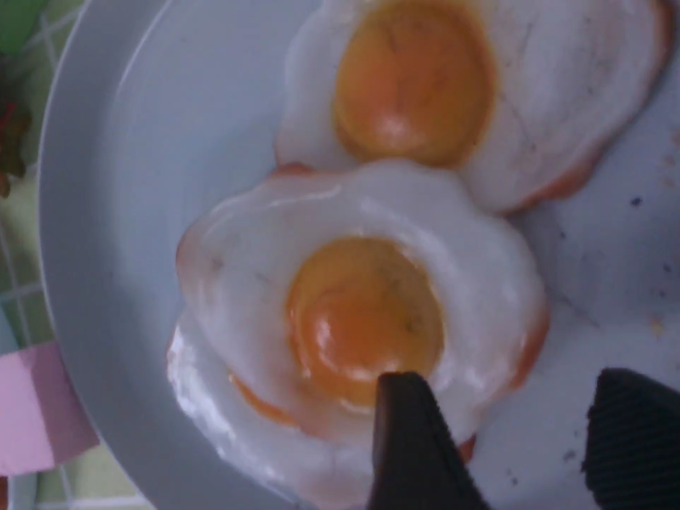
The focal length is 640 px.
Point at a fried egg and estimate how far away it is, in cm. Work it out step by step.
Pixel: (490, 89)
Edge pixels: (286, 105), (642, 105)
Apparent size = 642 - 286 = 356 px
Actual size ≈ 8.2 cm
Distance from the camera = focal length · actual size / apparent size = 640 · 8.2 / 356 = 14.7 cm
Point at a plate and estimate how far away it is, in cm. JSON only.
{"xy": [166, 101], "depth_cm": 19.6}
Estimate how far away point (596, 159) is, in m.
0.141
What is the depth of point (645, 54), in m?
0.131
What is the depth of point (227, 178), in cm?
18.9
